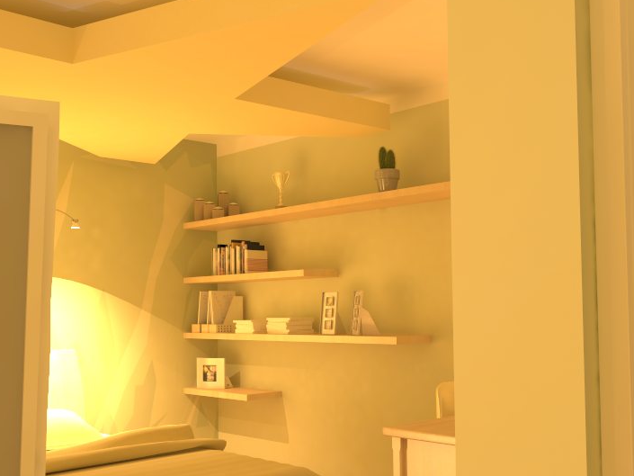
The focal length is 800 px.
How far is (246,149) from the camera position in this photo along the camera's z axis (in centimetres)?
587

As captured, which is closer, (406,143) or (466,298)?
(466,298)

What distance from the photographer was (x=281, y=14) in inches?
111

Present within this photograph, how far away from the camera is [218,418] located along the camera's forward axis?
19.5 feet

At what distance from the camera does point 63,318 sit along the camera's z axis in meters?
5.22

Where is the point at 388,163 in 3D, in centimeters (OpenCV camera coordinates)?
(41, -42, 453)

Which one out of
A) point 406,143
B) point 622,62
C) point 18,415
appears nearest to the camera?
point 18,415

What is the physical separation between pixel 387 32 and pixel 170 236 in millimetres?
2672

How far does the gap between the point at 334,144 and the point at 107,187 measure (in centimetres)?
160

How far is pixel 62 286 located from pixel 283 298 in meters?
1.45

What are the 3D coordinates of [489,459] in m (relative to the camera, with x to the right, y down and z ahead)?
(0.39, 0.51, 1.79)

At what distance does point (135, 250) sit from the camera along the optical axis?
18.4ft

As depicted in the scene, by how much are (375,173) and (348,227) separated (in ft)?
1.93

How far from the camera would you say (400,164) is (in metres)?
4.74

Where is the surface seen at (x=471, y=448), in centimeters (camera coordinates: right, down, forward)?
(36, 49, 183)

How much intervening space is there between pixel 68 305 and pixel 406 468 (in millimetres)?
3232

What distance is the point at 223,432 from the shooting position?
591 centimetres

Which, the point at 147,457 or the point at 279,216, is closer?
the point at 147,457

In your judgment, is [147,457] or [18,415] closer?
[18,415]

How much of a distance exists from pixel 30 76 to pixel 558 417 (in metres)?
2.78

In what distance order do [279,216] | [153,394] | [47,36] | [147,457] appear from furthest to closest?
1. [153,394]
2. [279,216]
3. [147,457]
4. [47,36]

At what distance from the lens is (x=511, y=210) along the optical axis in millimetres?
1790

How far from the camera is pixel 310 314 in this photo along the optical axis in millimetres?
5257
